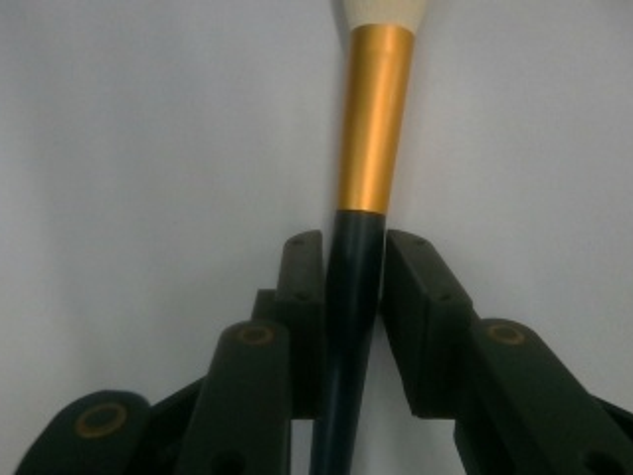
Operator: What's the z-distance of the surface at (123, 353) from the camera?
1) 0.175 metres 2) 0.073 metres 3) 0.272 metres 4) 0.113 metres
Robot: 4)
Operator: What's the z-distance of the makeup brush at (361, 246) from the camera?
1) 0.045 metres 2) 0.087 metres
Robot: 2)
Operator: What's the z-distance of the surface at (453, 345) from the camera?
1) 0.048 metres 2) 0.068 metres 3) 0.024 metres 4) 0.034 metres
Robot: 2)
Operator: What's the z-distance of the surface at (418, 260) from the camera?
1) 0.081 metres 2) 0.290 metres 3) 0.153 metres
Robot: 1)
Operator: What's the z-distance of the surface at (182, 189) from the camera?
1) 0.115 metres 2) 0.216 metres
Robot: 1)
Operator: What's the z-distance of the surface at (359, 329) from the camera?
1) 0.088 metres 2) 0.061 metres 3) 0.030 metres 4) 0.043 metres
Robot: 1)
